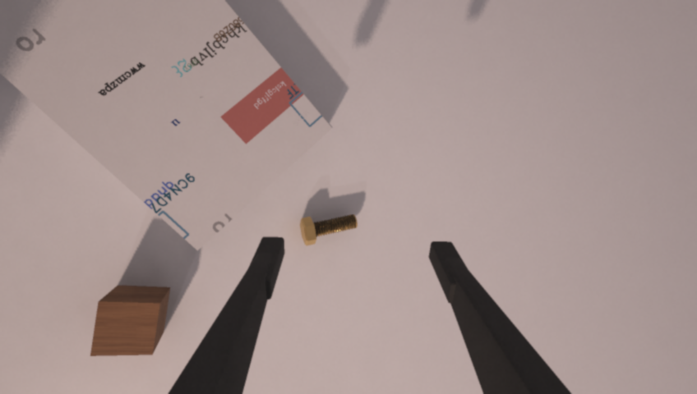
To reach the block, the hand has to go left.
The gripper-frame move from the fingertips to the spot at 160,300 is 4.7 inches to the left, 2.1 inches down and 1.1 inches forward.
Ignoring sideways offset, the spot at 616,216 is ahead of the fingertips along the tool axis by 7.7 inches.
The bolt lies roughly 3.7 inches from the fingertips.
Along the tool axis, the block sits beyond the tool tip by 0.7 inches.
